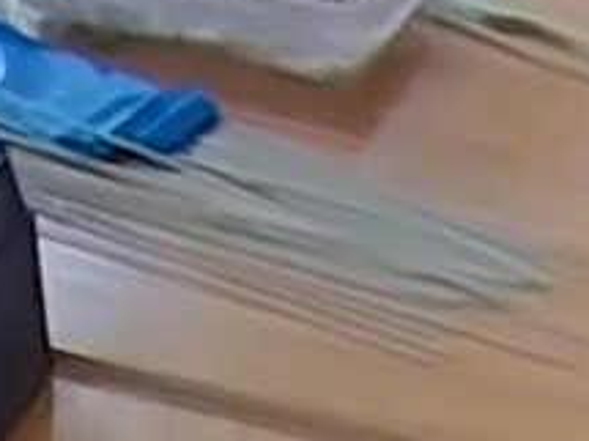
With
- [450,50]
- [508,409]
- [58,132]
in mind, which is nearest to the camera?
[508,409]

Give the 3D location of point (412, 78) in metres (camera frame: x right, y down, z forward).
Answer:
(0.049, -0.059, 0.800)

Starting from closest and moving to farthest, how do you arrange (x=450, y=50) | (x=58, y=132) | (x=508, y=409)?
1. (x=508, y=409)
2. (x=58, y=132)
3. (x=450, y=50)

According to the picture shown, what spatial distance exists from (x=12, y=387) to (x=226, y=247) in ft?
0.369

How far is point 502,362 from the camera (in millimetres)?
650

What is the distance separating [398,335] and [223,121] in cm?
13.7

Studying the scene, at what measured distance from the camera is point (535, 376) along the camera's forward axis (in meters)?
0.642

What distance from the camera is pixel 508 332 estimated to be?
2.171 feet

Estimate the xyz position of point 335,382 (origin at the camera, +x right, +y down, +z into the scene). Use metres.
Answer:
(0.014, 0.054, 0.637)

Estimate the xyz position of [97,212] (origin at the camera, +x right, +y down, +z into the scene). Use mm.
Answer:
(-71, -3, 689)

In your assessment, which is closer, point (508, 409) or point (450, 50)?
point (508, 409)

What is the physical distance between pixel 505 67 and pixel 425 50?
0.036 meters

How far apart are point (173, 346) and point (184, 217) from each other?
0.236ft

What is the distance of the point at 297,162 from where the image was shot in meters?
0.731

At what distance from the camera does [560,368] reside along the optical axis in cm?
64.4

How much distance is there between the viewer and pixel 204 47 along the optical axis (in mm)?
783

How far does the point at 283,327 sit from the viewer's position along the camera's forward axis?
2.164ft

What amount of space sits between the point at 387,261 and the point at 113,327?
10.9 cm

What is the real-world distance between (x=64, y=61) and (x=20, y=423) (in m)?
0.207

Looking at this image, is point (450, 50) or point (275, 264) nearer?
point (275, 264)

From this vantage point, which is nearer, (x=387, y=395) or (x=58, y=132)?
(x=387, y=395)

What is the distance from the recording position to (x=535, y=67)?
32.19 inches

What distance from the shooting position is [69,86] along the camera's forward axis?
2.616 ft
